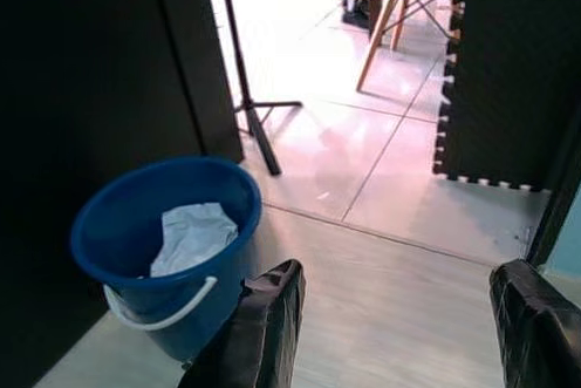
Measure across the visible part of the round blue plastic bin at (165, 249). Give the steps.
True span ≈ 32.5 cm
Opposite edges: (114, 312), (236, 165)
Apparent span = √((236 - 114)² + (312 - 165)²) = 191 px
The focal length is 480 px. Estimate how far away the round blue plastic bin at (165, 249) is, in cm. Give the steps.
Distance from the camera = focal length × true span / apparent span = 480 × 32.5 / 191 = 81.7 cm
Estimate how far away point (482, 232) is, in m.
1.134
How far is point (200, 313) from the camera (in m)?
0.773
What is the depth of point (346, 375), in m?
0.872
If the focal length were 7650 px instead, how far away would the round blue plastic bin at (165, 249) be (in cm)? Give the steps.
Distance from the camera = focal length × true span / apparent span = 7650 × 32.5 / 191 = 1301.7 cm
